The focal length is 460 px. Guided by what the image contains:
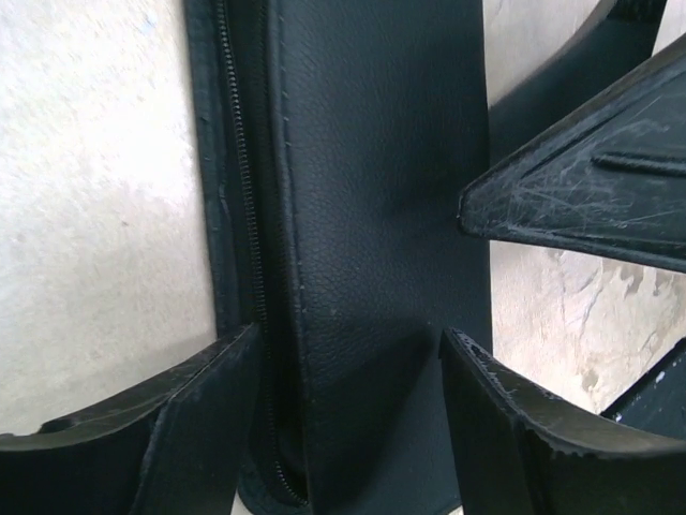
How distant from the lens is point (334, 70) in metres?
0.139

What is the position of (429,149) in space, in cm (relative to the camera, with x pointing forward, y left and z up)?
(15.6, -3.0, 3.7)

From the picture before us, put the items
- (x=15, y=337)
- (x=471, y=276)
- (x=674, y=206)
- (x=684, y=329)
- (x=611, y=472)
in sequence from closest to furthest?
(x=611, y=472) → (x=674, y=206) → (x=15, y=337) → (x=471, y=276) → (x=684, y=329)

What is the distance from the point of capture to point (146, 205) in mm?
144

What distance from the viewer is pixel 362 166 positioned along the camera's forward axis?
0.471 ft

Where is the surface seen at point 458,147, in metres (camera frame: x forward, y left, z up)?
(0.162, -0.041, 0.039)

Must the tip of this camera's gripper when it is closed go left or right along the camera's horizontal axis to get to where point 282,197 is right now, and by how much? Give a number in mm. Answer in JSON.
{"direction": "left", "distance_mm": 20}

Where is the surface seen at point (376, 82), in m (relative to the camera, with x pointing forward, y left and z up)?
(0.145, -0.011, 0.055)

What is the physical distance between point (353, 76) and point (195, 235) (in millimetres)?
70

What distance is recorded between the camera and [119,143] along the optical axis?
0.460 ft

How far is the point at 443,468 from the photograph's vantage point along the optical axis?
0.547 ft

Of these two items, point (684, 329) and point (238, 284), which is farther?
point (684, 329)

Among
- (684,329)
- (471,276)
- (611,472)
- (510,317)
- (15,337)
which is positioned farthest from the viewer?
(684,329)

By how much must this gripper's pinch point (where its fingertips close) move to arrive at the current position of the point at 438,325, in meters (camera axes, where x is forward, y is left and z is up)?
(0.013, -0.032, 0.001)

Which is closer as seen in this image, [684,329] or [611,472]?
[611,472]

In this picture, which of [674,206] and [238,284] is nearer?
[674,206]

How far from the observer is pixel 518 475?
0.072 meters

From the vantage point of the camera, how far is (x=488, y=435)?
90mm

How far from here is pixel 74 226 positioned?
137 millimetres

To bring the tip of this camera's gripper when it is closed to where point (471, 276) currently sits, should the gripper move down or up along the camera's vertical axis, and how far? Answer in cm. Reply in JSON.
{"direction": "up", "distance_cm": 1.9}

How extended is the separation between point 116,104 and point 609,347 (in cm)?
25.7

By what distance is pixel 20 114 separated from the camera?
0.427 ft

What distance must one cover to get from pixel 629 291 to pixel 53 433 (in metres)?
0.274

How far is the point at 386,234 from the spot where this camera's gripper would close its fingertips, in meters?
0.035

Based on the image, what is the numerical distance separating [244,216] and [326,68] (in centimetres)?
5.1

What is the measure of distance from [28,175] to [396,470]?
0.143m

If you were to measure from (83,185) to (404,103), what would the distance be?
3.95 inches
